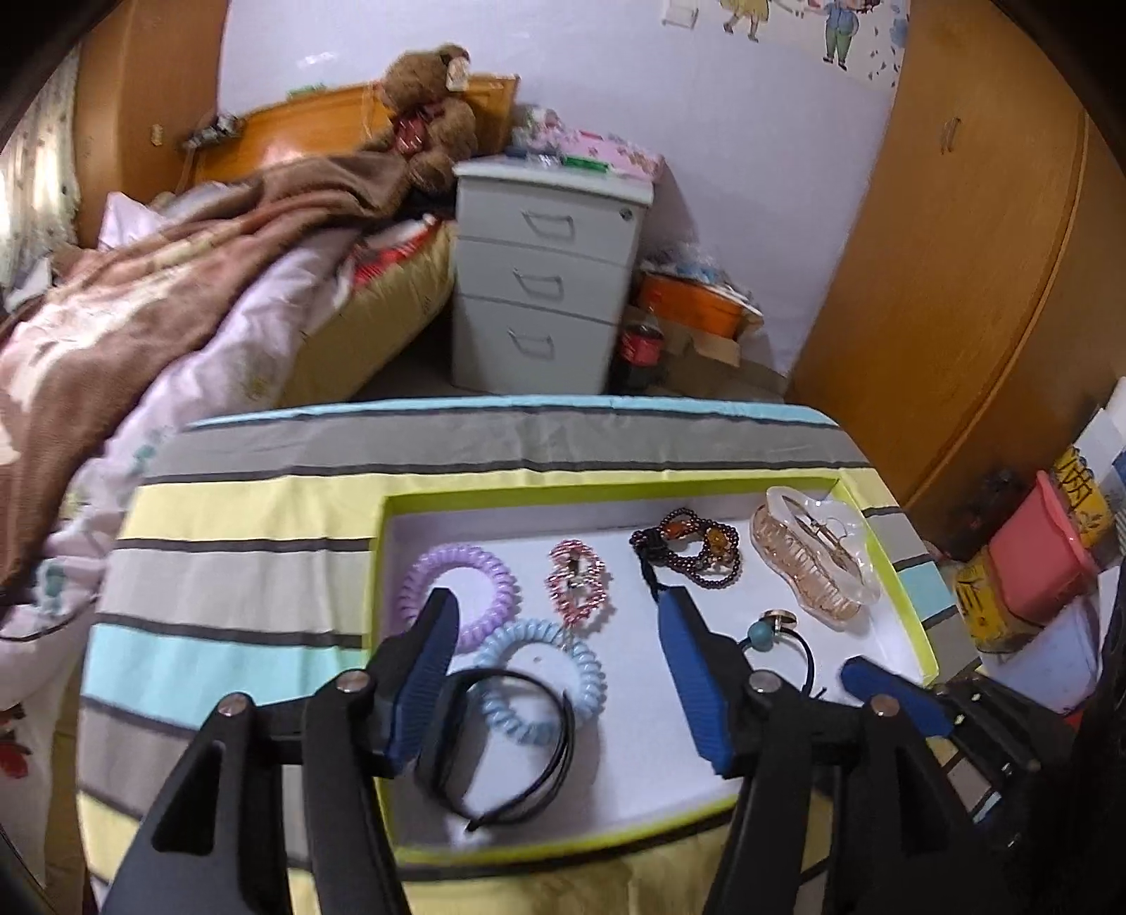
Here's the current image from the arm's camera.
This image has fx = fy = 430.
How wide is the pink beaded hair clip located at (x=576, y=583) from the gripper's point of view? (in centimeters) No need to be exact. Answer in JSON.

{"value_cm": 3}

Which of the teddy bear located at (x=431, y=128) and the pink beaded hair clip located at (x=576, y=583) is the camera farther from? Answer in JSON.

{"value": "teddy bear"}

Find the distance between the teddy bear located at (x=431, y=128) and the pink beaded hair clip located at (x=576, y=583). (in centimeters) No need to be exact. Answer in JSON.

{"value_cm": 104}

